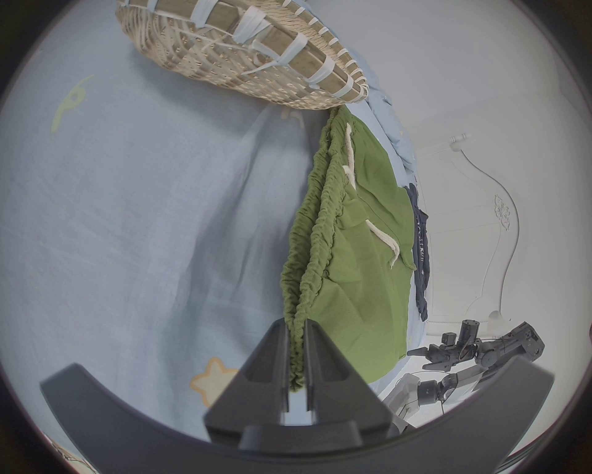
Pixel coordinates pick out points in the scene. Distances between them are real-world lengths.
The segment joining the spot at pixel (425, 137) and the spot at pixel (418, 173) has a length of 577 mm.
The segment joining the spot at pixel (224, 191) and the spot at pixel (380, 174) has a length of 199 mm.
The segment joining the spot at pixel (238, 181) and the spot at pixel (174, 251) has a length of 62 mm.
The distance from the camera to the spot at pixel (238, 181) is 106 mm.
